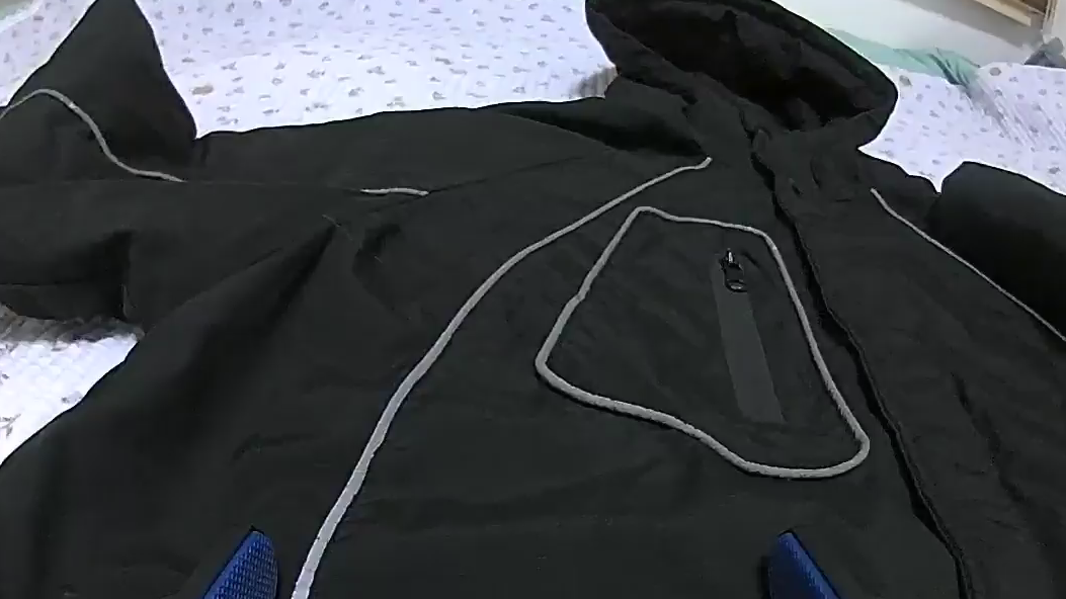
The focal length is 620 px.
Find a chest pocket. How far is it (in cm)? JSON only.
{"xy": [683, 329], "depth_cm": 22.8}
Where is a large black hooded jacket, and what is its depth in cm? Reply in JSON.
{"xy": [520, 374], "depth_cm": 18.9}
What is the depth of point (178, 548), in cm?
12.6
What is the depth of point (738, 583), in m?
0.12
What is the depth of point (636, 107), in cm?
37.7
